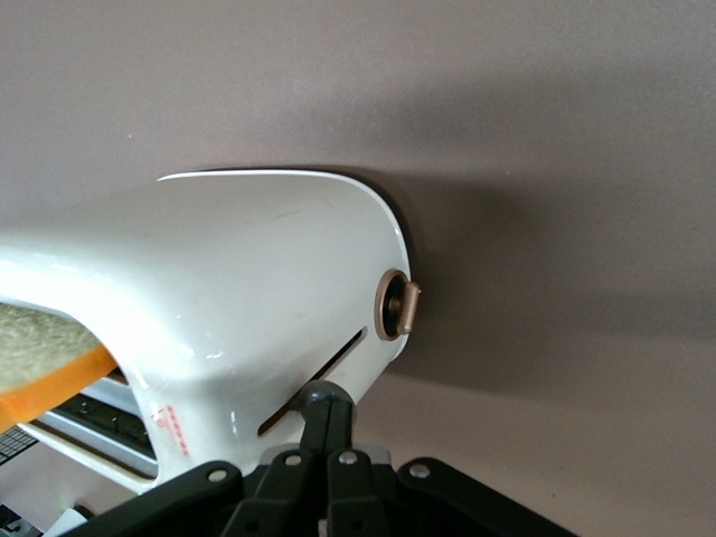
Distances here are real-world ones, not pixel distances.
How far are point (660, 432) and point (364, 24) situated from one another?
0.280m

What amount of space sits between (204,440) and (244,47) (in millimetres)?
240

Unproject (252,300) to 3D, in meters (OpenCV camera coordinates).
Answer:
(-0.041, 0.012, 0.161)

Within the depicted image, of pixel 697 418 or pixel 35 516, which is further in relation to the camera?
pixel 35 516

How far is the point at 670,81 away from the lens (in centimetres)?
18.2

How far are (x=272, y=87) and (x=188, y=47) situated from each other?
76 mm

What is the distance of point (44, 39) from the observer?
36.8cm

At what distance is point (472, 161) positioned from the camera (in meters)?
0.234

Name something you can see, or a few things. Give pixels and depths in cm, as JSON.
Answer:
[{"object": "small grey toaster button", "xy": [324, 392], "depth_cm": 16.3}, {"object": "bronze dial", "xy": [396, 304], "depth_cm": 23.7}]

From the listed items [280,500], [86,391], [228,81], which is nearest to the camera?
[280,500]

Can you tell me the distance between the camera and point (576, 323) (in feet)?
0.784

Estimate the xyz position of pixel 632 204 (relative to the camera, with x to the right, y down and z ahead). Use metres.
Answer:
(0.130, -0.031, 0.205)

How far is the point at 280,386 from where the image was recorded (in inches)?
6.34

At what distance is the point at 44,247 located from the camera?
0.170 m

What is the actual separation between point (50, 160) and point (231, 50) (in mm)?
275

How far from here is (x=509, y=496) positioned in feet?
1.000

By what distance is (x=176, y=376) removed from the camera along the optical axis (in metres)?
0.146

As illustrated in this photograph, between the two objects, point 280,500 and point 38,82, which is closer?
point 280,500
